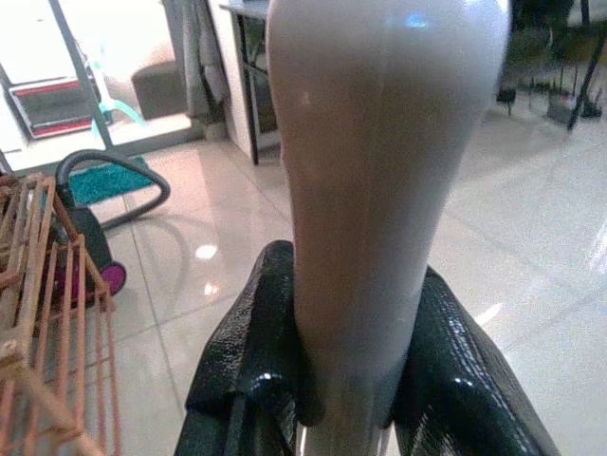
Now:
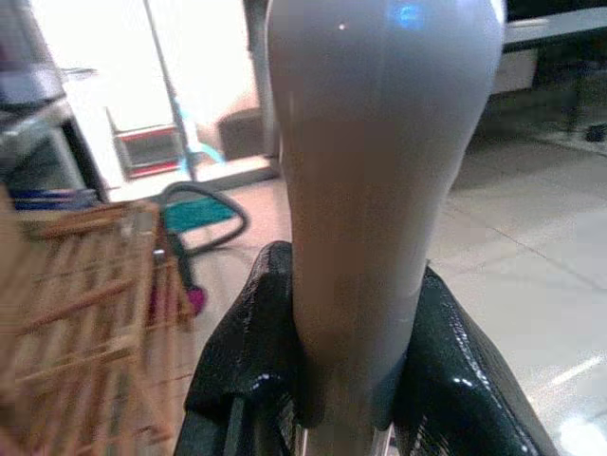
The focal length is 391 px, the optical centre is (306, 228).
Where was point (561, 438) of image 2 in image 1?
hidden
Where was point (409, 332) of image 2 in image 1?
on the gripper
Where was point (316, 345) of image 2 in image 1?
on the gripper
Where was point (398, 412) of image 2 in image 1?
on the gripper
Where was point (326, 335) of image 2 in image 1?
on the gripper
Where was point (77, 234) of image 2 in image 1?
out of view
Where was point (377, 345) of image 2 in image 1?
on the gripper
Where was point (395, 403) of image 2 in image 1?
on the gripper
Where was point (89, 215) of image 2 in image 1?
out of view
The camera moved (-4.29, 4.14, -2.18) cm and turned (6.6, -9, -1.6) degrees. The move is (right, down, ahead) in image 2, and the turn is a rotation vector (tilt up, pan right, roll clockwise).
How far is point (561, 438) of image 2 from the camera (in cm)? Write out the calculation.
In image 1: hidden, so can't triangulate
Depth ≈ 76.1 cm
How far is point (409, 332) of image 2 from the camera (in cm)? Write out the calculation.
In image 1: it moves with the camera, so can't triangulate
Depth ≈ 6.3 cm
